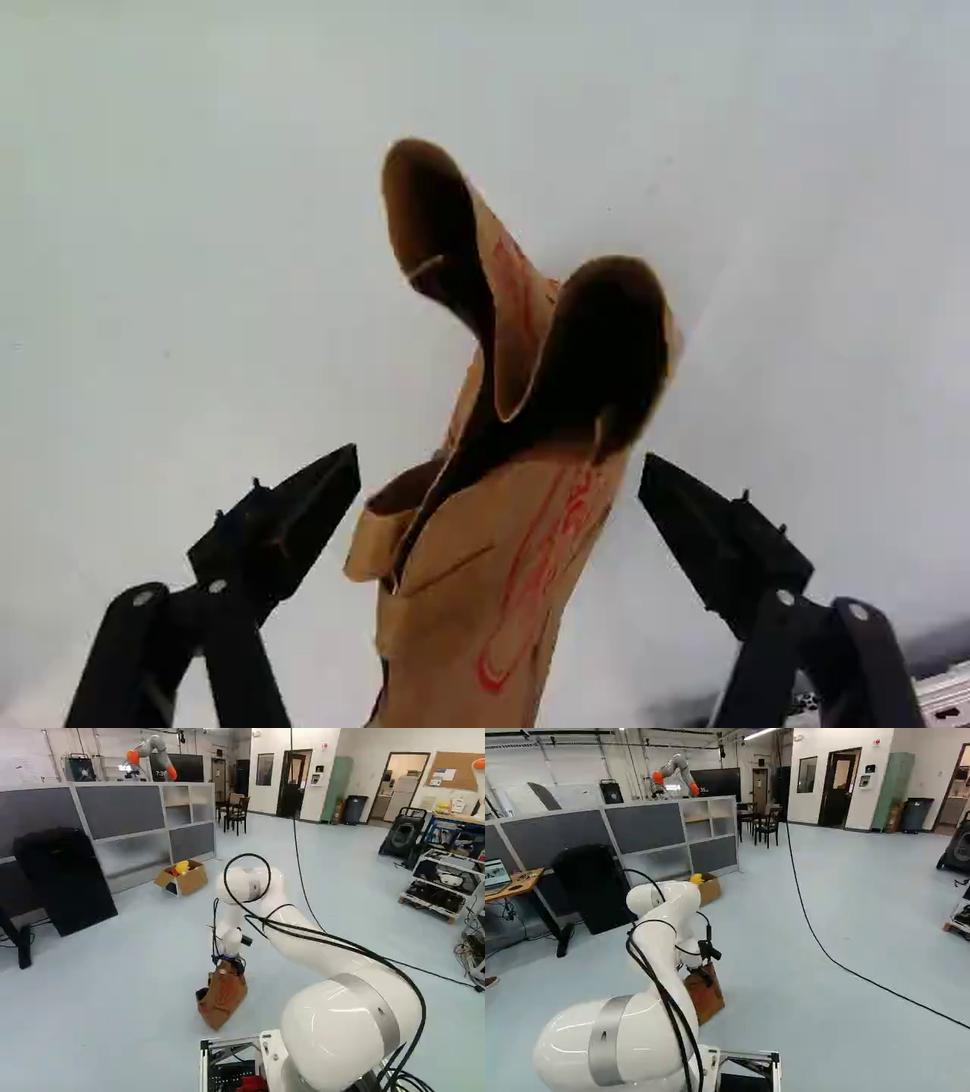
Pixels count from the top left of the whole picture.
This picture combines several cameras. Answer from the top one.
the spot at pixel [716, 71] vs the spot at pixel [207, 625] depth delta	238 mm
depth reading for the spot at pixel [506, 135]	379 mm
d(the spot at pixel [377, 82], the spot at pixel [716, 71])	344 mm
